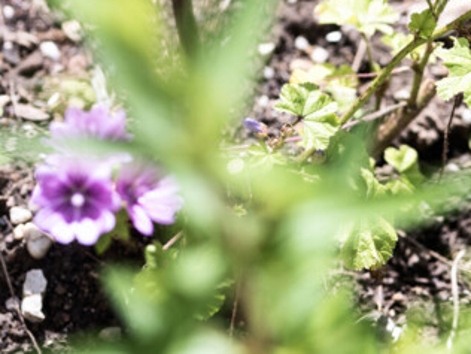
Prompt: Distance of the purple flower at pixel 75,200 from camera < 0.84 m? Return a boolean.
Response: True

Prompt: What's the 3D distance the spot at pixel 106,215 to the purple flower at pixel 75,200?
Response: 0.018 m.

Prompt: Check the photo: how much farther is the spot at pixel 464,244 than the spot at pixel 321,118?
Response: 0.126 m.

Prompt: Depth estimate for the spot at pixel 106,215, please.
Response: 0.548 m.

